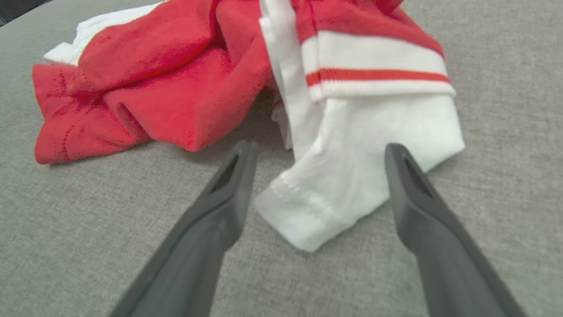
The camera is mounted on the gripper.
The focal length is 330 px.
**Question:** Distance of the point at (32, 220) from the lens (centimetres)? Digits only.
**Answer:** 17

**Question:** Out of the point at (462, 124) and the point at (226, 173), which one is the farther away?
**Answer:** point at (462, 124)

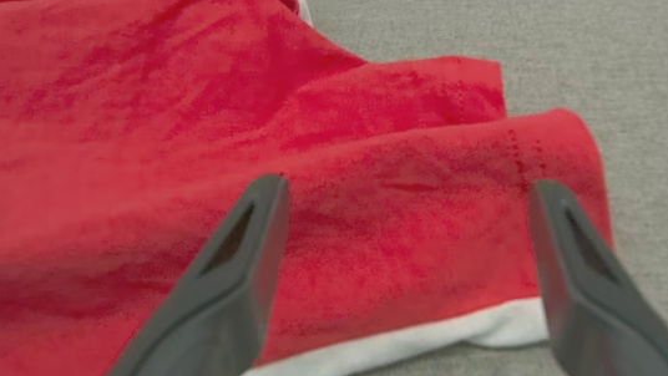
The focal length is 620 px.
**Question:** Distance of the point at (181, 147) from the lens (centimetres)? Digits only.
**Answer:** 18

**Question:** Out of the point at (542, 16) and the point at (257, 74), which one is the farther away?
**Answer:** point at (542, 16)

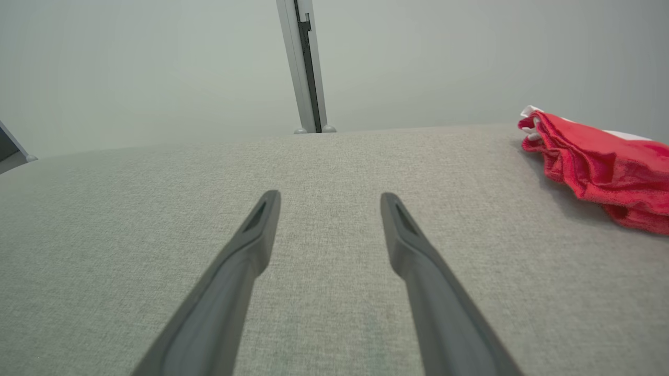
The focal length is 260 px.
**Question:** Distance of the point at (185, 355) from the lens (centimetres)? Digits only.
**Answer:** 5

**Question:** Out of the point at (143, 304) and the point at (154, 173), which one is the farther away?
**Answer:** point at (154, 173)

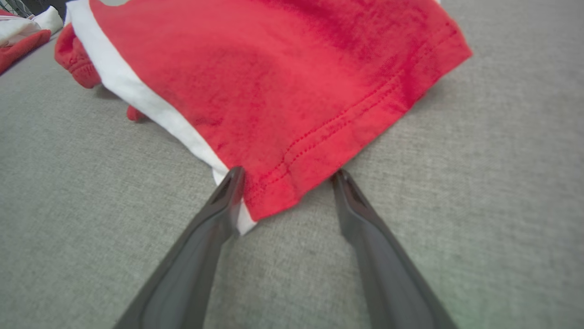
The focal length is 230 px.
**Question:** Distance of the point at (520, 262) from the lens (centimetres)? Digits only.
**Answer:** 7

